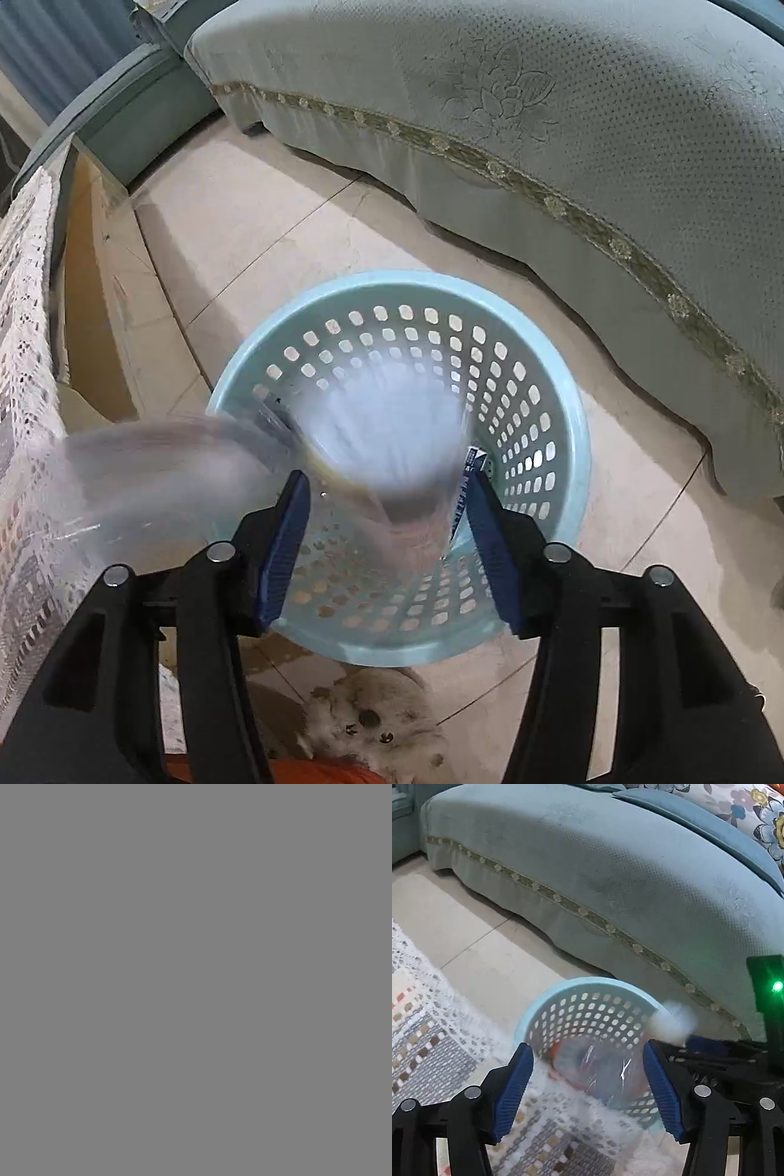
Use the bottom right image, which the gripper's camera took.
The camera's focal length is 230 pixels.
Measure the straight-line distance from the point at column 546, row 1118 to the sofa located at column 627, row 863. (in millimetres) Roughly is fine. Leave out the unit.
464
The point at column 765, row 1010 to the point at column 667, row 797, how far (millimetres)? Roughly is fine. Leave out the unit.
867
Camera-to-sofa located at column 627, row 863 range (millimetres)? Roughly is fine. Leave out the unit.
437
